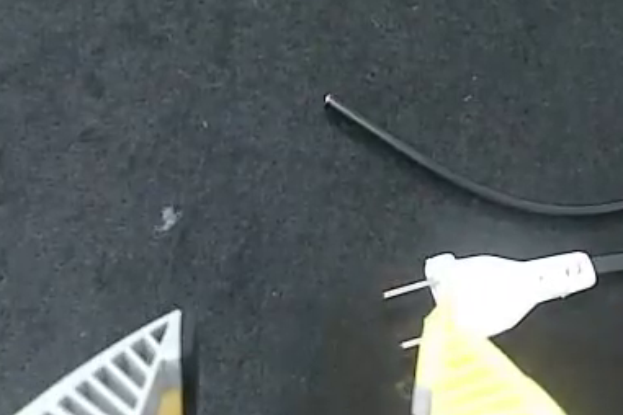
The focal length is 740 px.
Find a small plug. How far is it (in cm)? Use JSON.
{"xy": [506, 285], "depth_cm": 17.6}
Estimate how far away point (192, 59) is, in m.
0.20
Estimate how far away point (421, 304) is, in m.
0.18
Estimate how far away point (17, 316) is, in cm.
18.4
